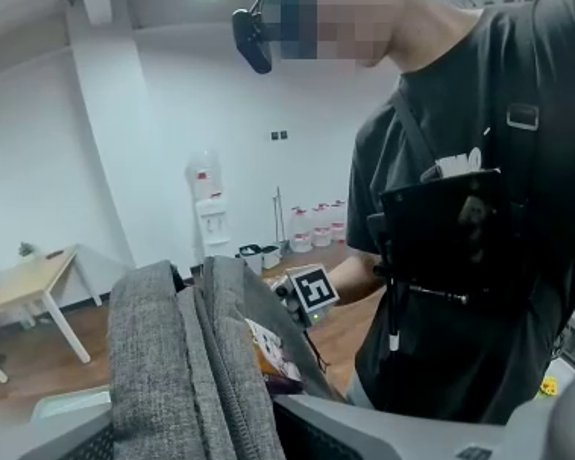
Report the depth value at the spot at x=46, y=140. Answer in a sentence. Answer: It's 1.31 metres away.
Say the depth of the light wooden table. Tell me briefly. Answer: Close to 0.87 metres.
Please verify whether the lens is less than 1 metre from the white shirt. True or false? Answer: I'd need a view that shows the white shirt, and this one doesn't.
